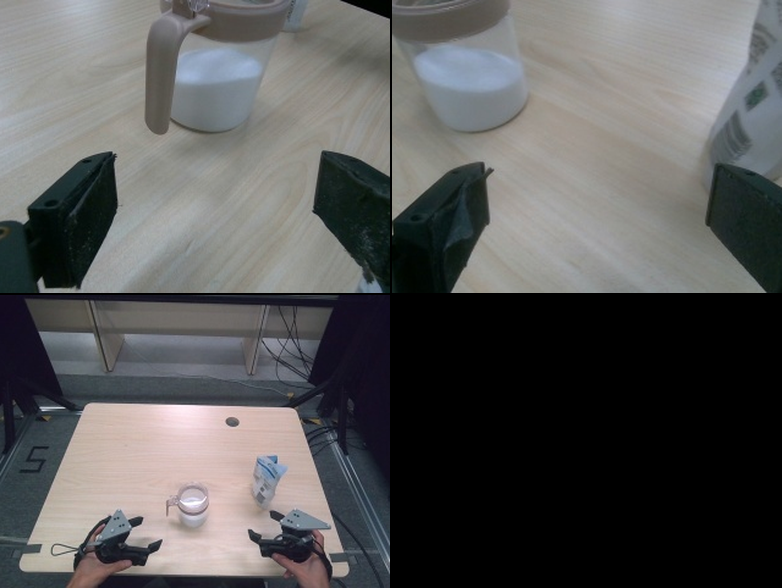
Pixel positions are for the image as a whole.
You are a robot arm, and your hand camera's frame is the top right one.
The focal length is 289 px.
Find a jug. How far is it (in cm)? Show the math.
Position in the image: (463, 66)
Edge pixels: (413, 68), (517, 46)
Apparent span = sqrt((517 - 413)^2 + (68 - 46)^2) = 106 px
True span: about 7.3 cm
Depth = focal length * true span / apparent span = 289 * 7.3 / 106 = 19.9 cm
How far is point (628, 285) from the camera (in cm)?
14.8
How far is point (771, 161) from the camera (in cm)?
13.6
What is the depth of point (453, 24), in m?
0.165
